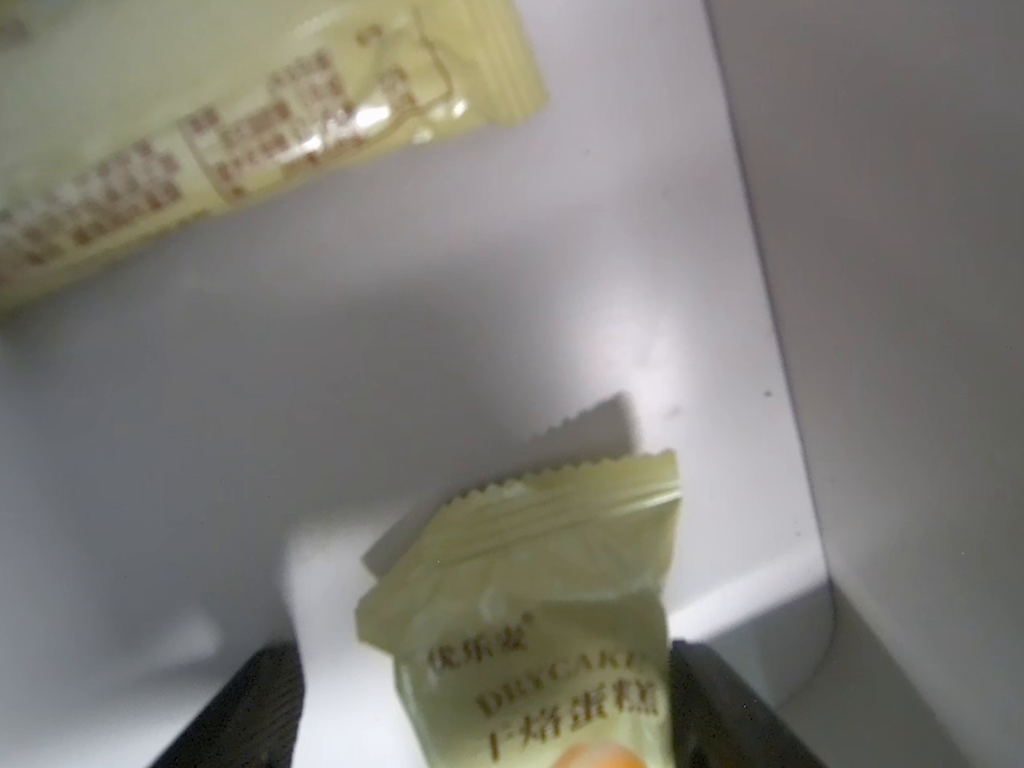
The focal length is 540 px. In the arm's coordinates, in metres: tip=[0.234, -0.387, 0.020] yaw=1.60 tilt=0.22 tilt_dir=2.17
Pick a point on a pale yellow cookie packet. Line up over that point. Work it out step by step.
Pale yellow cookie packet: pixel (550, 660)
Going straight down, the gripper lands at: (475, 672)
Error right in the image ≈ 0.008 m
Error up in the image ≈ 0.018 m
Image right, in the arm's axes = (cos(yaw), sin(yaw)) = (cos(1.60), sin(1.60)) = (-0.029, 1.000)
Image up, in the arm's axes = (-sin(yaw), cos(yaw)) = (-1.000, -0.029)
Move = error right × image right + error up × image up = 0.008 × (-0.029, 1.000) + 0.018 × (-1.000, -0.029) = (-0.018, 0.007) m
Goal = tip + move = (0.234, -0.387) + (-0.018, 0.007) = (0.216, -0.380) m
Distance to move = √((-0.018)² + 0.007²) = 0.019 m
Lined up already (within 0.02 m)? 0.019 < 0.02, so yes
